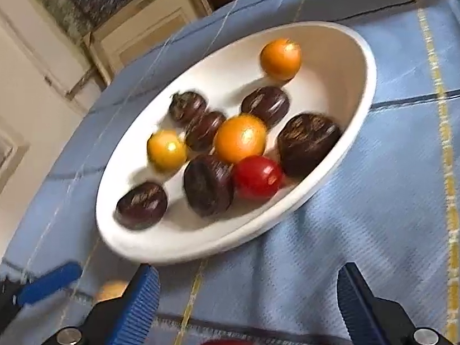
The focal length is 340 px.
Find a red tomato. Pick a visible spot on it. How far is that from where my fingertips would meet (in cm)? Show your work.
Where the fingertips would meet: pixel (253, 276), depth ≈ 12.9 cm
Red tomato: pixel (258, 175), depth ≈ 20.1 cm
Forward = object depth − fingertip depth = 20.1 − 12.9 = 7.2 cm
Right of the fingertips ≈ 0.4 cm
Down from the fingertips ≈ -4.0 cm
Straight-line distance = √(forward² + right² + down²) = √(7.2² + 0.4² + (-4.0)²) = 8.2 cm
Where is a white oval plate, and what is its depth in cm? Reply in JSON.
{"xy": [335, 79], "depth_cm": 25.5}
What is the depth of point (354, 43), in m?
0.23
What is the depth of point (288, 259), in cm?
19.1
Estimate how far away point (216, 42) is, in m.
0.50
